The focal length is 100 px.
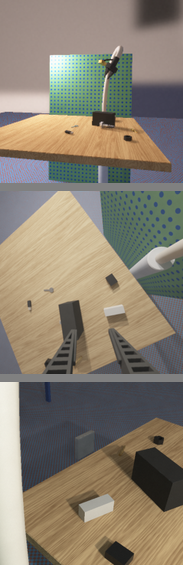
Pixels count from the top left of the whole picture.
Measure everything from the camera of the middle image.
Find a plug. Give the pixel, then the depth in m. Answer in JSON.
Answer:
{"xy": [78, 360], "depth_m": 0.416}

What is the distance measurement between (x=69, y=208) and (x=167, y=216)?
1.388ft

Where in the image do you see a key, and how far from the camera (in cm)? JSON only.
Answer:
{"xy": [50, 290], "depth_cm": 46.5}

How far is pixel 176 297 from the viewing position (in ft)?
2.124

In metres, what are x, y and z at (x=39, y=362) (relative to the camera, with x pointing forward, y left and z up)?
(0.456, 0.259, -0.399)

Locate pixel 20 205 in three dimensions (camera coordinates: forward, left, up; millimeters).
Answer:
(1461, 1160, 1249)

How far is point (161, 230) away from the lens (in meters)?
0.433

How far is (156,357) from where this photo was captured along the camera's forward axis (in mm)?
1038

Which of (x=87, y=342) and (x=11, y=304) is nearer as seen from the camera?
(x=87, y=342)

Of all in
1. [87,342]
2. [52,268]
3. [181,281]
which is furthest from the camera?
[181,281]

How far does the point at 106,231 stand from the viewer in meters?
1.027

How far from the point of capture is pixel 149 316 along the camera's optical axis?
393mm

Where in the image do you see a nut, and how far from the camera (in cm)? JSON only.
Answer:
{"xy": [46, 362], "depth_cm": 43.2}

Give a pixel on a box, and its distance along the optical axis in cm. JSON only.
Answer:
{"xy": [70, 318], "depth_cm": 35.3}

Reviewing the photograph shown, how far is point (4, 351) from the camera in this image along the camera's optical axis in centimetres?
134.7

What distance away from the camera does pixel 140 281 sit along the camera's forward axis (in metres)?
1.048

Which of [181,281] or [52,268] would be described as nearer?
[52,268]

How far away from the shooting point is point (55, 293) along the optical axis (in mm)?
464

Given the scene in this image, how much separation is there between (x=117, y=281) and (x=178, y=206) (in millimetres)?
297

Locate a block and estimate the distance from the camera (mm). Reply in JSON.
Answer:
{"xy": [114, 310], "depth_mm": 384}

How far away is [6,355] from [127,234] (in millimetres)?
2202

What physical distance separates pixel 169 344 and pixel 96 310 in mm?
1079
